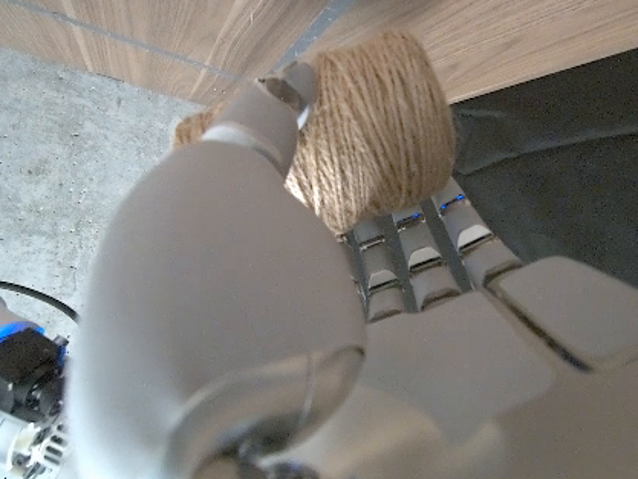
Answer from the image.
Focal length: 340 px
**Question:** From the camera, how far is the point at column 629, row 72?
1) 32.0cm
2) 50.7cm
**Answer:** 1

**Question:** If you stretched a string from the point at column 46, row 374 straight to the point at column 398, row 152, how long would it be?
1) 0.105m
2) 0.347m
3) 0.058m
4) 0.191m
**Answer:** 4

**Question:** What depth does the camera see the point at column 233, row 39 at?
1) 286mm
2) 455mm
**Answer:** 2

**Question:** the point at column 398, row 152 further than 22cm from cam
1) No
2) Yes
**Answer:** 1

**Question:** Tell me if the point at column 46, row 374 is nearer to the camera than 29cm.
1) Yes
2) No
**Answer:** 1

